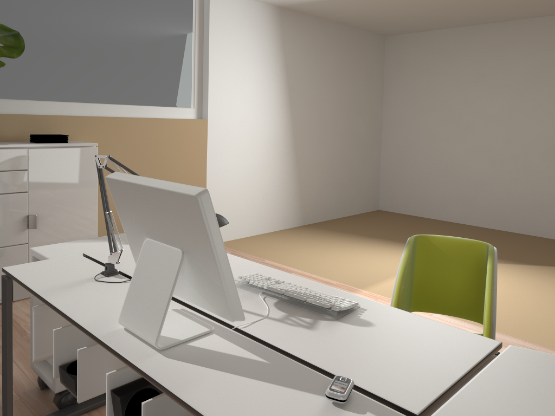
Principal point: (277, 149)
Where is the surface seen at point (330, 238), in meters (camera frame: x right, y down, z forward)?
(0.61, 1.01, 5.42)

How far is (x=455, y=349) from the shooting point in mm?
1277

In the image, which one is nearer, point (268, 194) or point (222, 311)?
point (222, 311)

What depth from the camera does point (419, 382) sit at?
111 cm

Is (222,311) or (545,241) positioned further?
(545,241)

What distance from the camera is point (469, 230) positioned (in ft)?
19.7

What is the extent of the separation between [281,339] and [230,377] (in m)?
0.23

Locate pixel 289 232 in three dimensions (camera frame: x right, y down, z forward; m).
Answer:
(0.14, 0.99, 5.64)

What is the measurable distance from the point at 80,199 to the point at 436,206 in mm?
4821

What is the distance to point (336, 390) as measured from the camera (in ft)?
3.34

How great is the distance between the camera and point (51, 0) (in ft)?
12.6

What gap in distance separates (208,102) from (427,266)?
10.7ft

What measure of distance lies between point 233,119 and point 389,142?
2.97m

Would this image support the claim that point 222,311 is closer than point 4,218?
Yes

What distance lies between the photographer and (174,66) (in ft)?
15.4

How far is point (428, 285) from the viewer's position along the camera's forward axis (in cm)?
206

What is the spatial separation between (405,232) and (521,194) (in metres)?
1.51

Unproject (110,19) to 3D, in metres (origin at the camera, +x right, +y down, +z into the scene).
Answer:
(-1.47, -1.14, 4.20)

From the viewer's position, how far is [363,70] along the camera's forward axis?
681 cm

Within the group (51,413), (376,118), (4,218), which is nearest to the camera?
(51,413)

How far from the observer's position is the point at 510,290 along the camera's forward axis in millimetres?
3817

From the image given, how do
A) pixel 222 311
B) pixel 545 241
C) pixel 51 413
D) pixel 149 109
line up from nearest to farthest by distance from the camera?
pixel 222 311 → pixel 51 413 → pixel 149 109 → pixel 545 241

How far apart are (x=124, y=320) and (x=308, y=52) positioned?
496 cm
